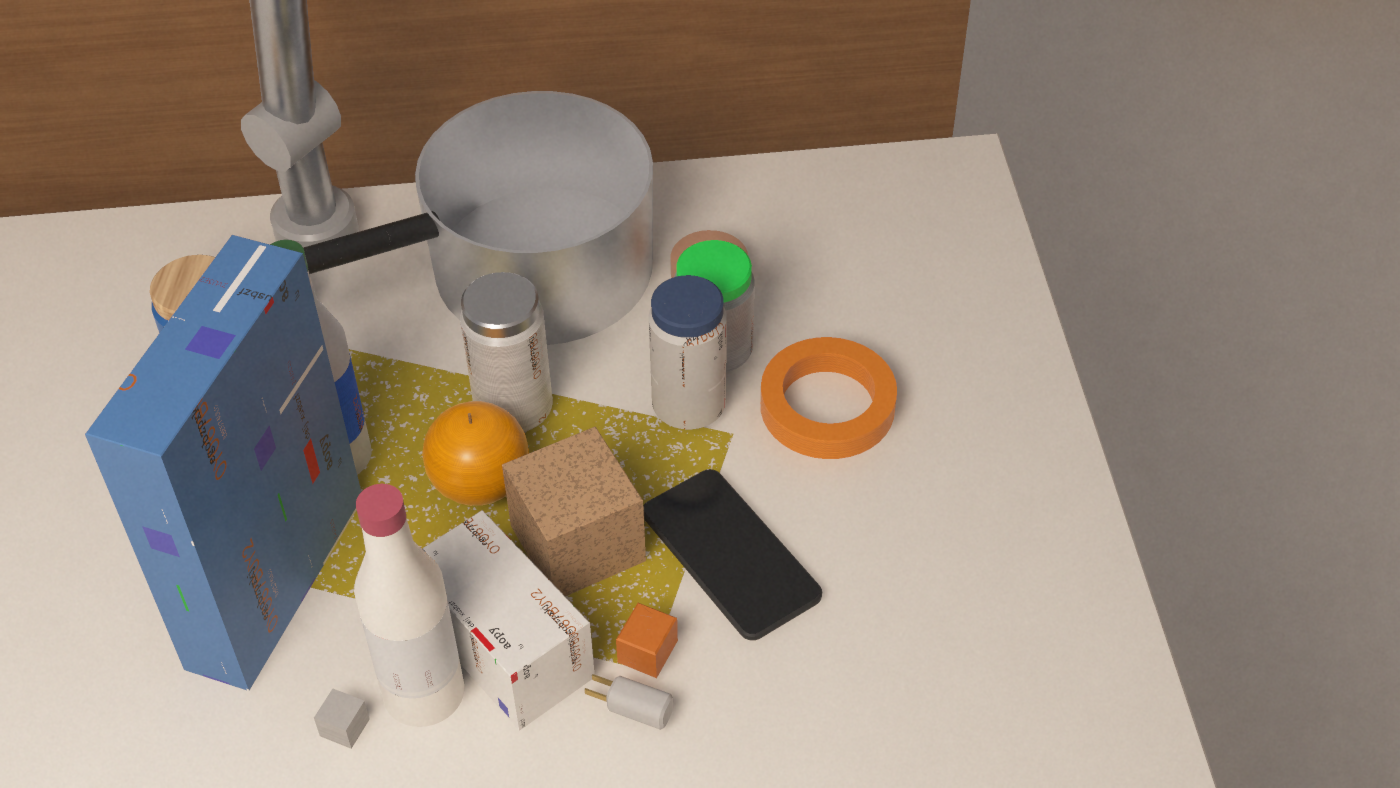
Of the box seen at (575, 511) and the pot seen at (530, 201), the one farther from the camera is the pot.
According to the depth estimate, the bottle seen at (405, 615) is four feet from the camera.
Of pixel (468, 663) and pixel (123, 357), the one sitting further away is pixel (123, 357).
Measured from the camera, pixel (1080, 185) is ten feet away.
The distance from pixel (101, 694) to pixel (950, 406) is two feet.
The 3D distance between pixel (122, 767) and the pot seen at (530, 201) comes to two feet.
